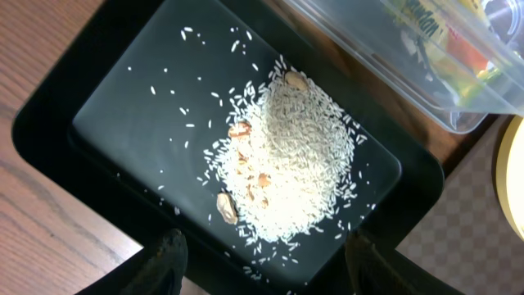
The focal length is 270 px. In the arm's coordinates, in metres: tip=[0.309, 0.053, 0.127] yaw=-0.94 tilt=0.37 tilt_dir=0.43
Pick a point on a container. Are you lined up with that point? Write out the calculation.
Container: pixel (440, 47)
Where the gripper would land: (251, 173)
Gap right in the picture ≈ 0.121 m
Gap up in the picture ≈ 0.093 m
Picture right, in the arm's axes = (cos(yaw), sin(yaw)) = (cos(-0.94), sin(-0.94)) = (0.590, -0.808)
Picture up, in the arm's axes = (-sin(yaw), cos(yaw)) = (0.808, 0.590)
Move = gap right × picture right + gap up × picture up = 0.121 × (0.590, -0.808) + 0.093 × (0.808, 0.590) = (0.147, -0.043) m
Target = tip + move = (0.309, 0.053) + (0.147, -0.043) = (0.456, 0.010) m
Distance to move = √(0.147² + (-0.043)²) = 0.153 m
Lined up (within 0.02 m)? 0.153 ≥ 0.02, so no
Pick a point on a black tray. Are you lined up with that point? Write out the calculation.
Black tray: pixel (84, 154)
Where the gripper would land: (251, 173)
Gap right in the picture ≈ -0.138 m
Gap up in the picture ≈ 0.015 m
Picture right, in the arm's axes = (cos(yaw), sin(yaw)) = (cos(-0.94), sin(-0.94)) = (0.590, -0.808)
Picture up, in the arm's axes = (-sin(yaw), cos(yaw)) = (0.808, 0.590)
Move = gap right × picture right + gap up × picture up = -0.138 × (0.590, -0.808) + 0.015 × (0.808, 0.590) = (-0.069, 0.120) m
Target = tip + move = (0.309, 0.053) + (-0.069, 0.120) = (0.240, 0.173) m
Distance to move = √((-0.069)² + 0.120²) = 0.138 m
Lined up (within 0.02 m)? 0.138 ≥ 0.02, so no
